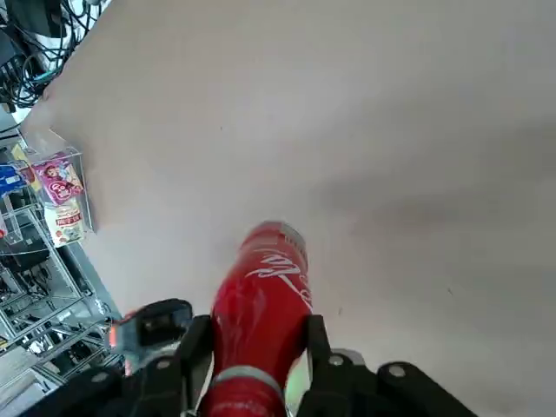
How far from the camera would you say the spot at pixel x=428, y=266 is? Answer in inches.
19.1 in
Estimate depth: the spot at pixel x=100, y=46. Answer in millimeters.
712 mm
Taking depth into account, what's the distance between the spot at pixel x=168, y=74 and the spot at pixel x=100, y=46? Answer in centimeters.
21.5 cm
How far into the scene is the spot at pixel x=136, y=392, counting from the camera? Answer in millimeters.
95 mm
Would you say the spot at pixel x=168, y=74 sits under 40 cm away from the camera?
no
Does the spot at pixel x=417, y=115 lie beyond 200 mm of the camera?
yes
